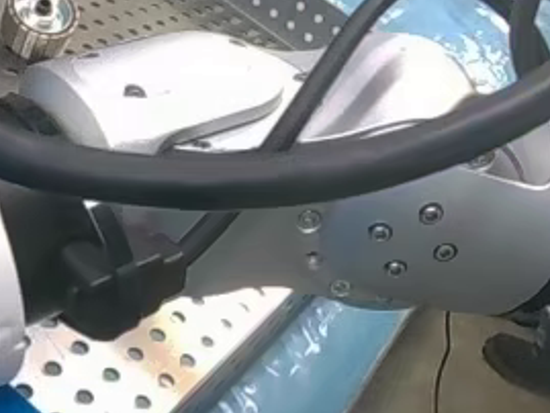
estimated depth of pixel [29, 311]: 15.2 centimeters
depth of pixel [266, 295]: 33.8 centimeters
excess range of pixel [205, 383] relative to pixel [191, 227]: 12.5 centimeters
